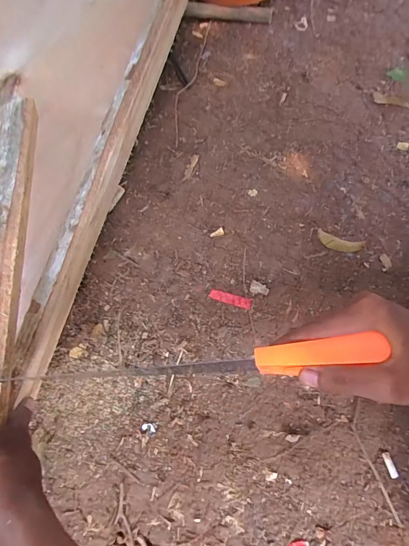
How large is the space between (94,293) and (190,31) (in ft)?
1.67

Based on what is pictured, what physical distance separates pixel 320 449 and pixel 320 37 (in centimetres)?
67.1

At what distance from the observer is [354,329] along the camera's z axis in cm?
25.7

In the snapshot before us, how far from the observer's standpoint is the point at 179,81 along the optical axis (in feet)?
1.94

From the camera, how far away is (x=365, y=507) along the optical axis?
40.9 cm

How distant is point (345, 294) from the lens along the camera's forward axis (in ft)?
1.57

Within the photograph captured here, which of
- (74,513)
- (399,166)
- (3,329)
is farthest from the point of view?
(399,166)

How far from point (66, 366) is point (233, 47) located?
0.60m

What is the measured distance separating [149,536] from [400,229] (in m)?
0.52

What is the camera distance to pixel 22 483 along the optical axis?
30.6 centimetres

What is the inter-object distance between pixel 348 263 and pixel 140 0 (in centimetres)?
53.5

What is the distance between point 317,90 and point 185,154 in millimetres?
250

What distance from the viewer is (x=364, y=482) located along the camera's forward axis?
1.362 ft

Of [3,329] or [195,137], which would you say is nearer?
[3,329]

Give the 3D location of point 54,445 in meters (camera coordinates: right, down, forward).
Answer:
(-0.182, 0.210, 0.424)

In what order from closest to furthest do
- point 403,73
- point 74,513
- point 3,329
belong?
point 3,329
point 74,513
point 403,73

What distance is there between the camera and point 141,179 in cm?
53.2

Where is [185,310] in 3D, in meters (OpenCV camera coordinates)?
(-0.026, 0.051, 0.473)

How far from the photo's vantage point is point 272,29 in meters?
0.64

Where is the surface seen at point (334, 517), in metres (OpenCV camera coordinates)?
(0.151, 0.284, 0.404)

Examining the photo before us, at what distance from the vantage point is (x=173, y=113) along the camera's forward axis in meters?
0.57

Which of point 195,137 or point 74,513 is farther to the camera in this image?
point 195,137

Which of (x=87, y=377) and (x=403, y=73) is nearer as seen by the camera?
(x=87, y=377)
